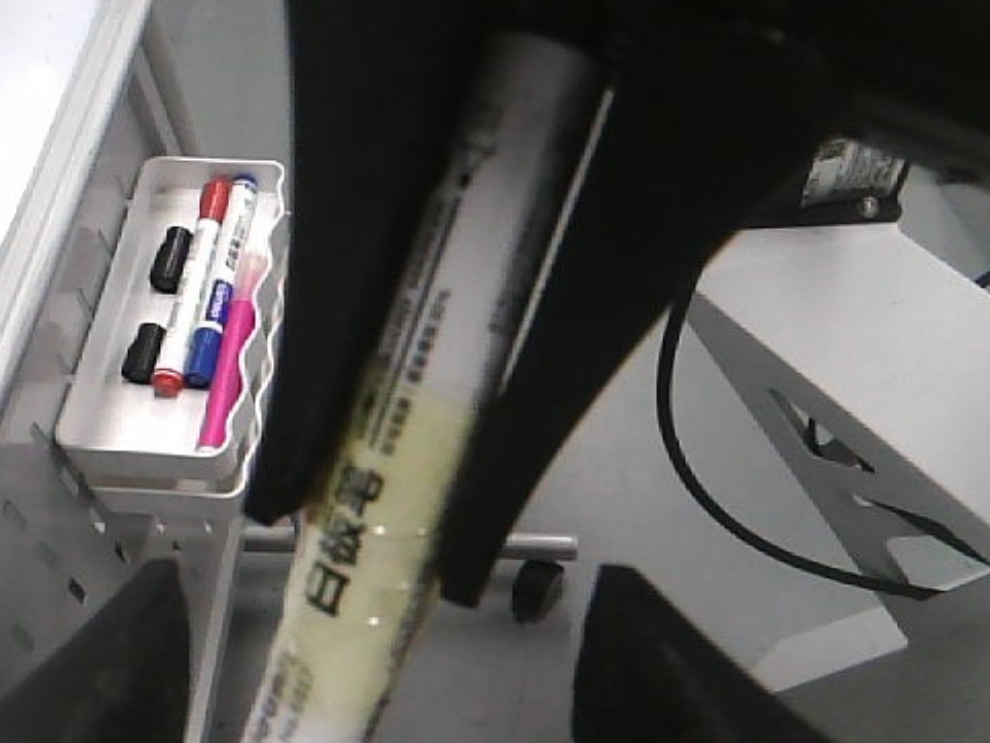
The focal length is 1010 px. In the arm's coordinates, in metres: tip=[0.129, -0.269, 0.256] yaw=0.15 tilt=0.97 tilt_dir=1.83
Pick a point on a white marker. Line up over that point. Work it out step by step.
White marker: at (385, 490)
Where the gripper would land: (390, 655)
Offset right in the image ≈ 0.000 m
Offset up in the image ≈ 0.016 m
Image right, in the arm's axes = (cos(yaw), sin(yaw)) = (cos(0.15), sin(0.15)) = (0.989, 0.149)
Image up, in the arm's axes = (-sin(yaw), cos(yaw)) = (-0.149, 0.989)
Move = offset right × image right + offset up × image up = 0.000 × (0.989, 0.149) + 0.016 × (-0.149, 0.989) = (-0.002, 0.016) m
Target = tip + move = (0.129, -0.269) + (-0.002, 0.016) = (0.127, -0.253) m
Length of the move = √((-0.002)² + 0.016²) = 0.016 m
Lined up before moving (within 0.02 m)? 0.016 < 0.02, so yes
